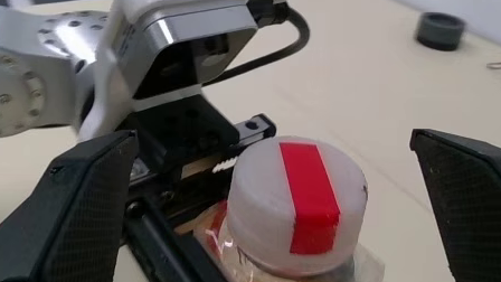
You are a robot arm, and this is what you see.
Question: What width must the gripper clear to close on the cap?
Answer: 3.6 cm

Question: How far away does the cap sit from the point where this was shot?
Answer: 11.3 cm

